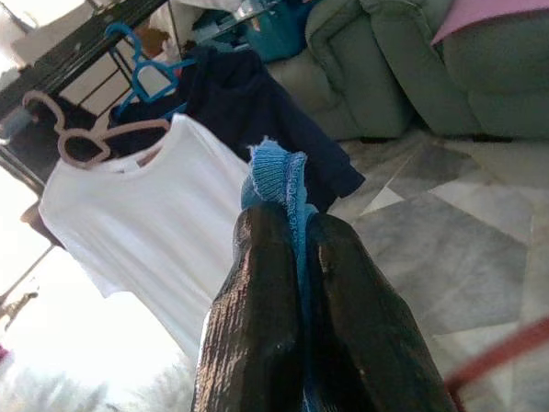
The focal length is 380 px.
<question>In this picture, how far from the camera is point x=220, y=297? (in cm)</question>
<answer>approx. 6.9 centimetres</answer>
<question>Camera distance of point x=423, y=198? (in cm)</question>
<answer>approx. 111.1 centimetres</answer>
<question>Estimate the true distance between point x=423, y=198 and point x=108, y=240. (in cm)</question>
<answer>approx. 86.4 centimetres</answer>
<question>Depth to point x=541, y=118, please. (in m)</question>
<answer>approx. 0.919 metres</answer>
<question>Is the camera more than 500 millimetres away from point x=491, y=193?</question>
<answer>yes</answer>
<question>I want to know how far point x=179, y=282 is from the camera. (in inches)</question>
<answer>approx. 28.6 inches</answer>
